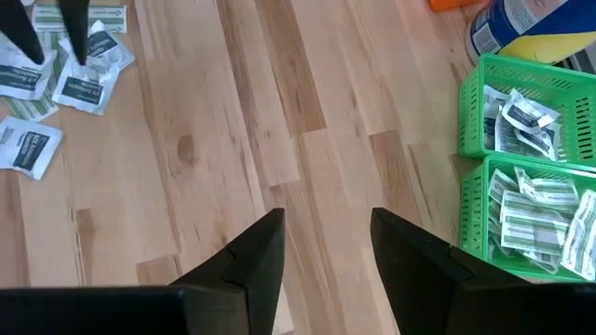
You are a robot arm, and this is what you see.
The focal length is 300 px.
Q1. Seen from the camera, would moving leftward make the gripper's sideways miss of the pale green-and-white strip packet located at (110, 14) worse?
A1. no

Q2. If you read the image row by row starting at the top edge, which of the white packet located at (30, 140) or the pale green-and-white strip packet located at (110, 14) comes up first?
A2. the pale green-and-white strip packet

